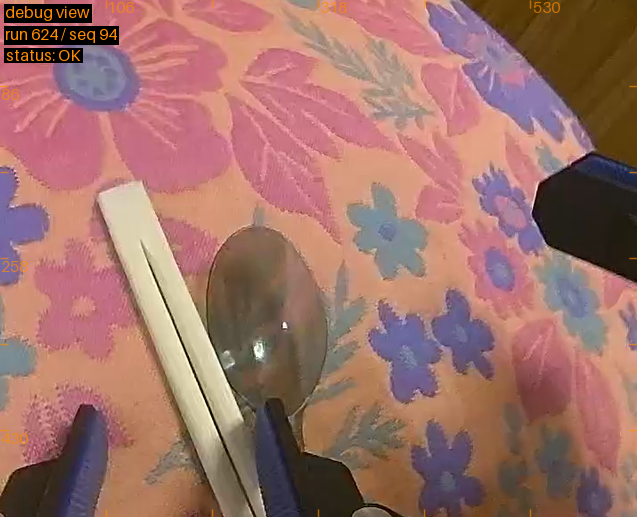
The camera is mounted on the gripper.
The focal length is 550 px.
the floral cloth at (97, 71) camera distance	6.8 in
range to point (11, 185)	5.4 in
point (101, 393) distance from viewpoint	4.8 in
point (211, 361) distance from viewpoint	5.3 in
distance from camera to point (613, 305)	10.1 in
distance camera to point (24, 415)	4.4 in
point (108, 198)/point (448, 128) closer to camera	point (108, 198)
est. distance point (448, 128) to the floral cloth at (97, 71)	6.2 in
